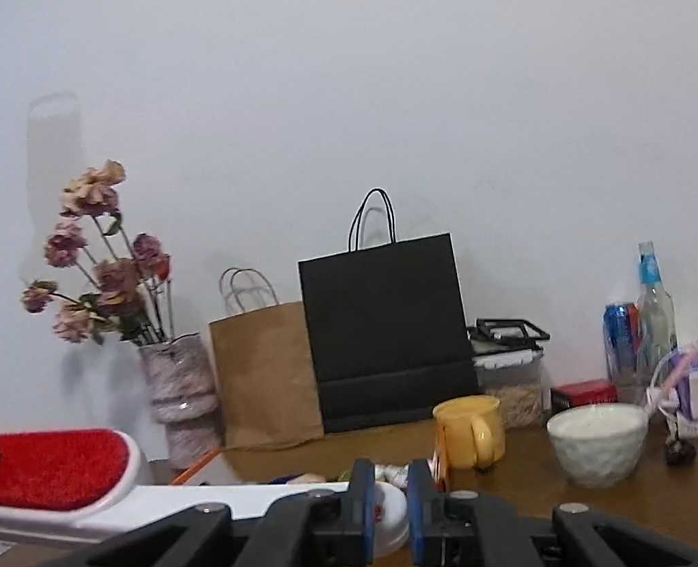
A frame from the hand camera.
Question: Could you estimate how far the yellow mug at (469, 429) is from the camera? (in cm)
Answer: 62.9cm

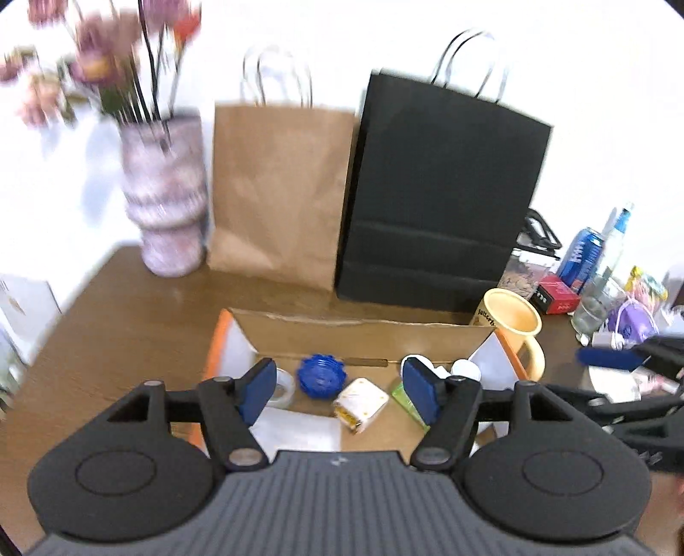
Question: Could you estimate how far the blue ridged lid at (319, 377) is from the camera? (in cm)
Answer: 33.6cm

